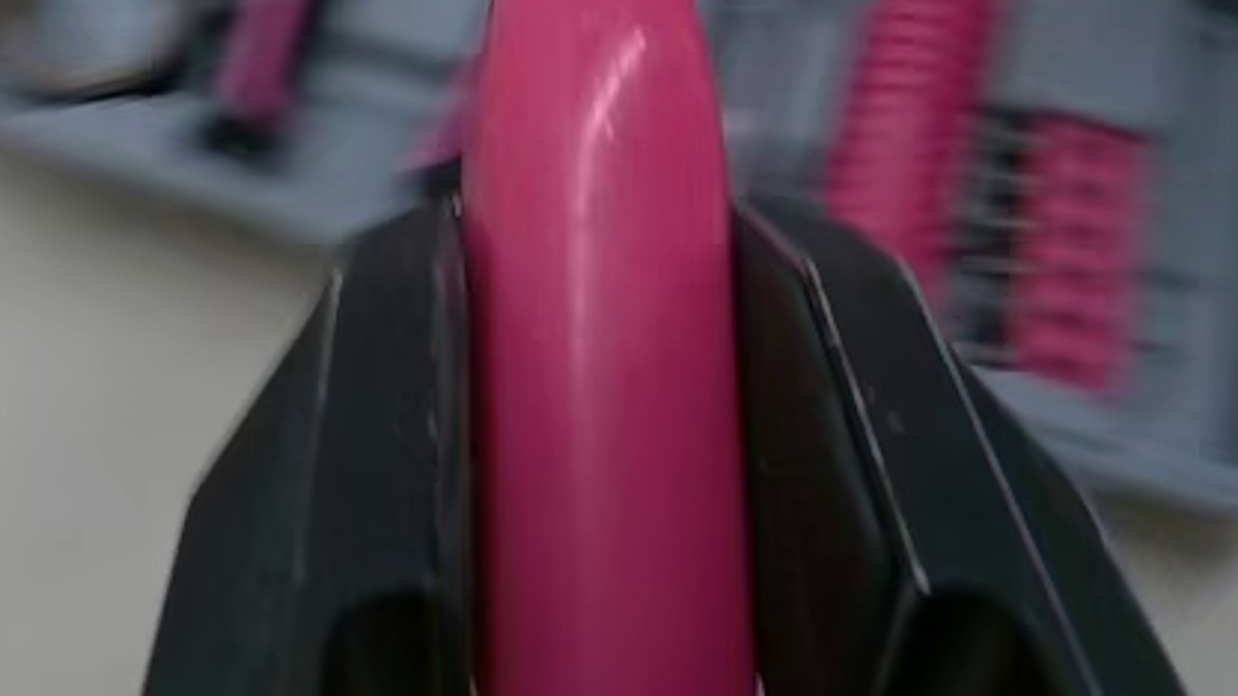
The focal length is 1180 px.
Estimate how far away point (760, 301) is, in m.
0.078
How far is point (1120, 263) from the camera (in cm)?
20.3
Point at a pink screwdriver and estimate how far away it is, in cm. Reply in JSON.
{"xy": [608, 325], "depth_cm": 7.7}
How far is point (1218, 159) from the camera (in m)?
0.211
